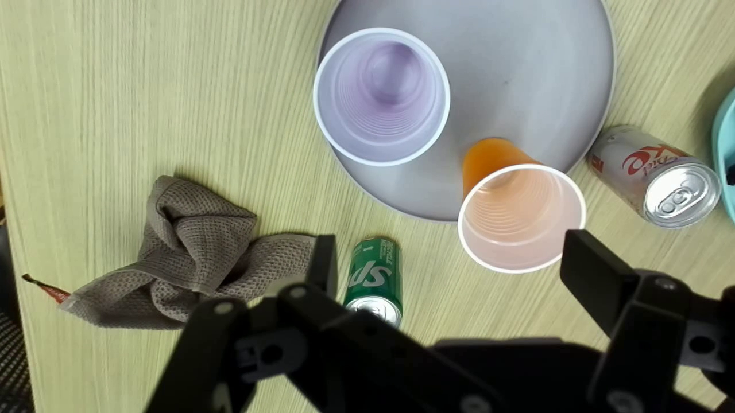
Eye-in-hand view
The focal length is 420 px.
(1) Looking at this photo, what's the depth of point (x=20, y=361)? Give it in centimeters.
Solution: 85.7 cm
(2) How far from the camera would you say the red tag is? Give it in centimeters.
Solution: 39.8 cm
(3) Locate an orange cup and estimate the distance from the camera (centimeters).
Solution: (x=517, y=214), 38.5 cm
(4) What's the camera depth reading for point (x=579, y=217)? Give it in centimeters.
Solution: 31.0 cm
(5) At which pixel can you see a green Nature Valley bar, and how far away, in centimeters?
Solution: green Nature Valley bar not found
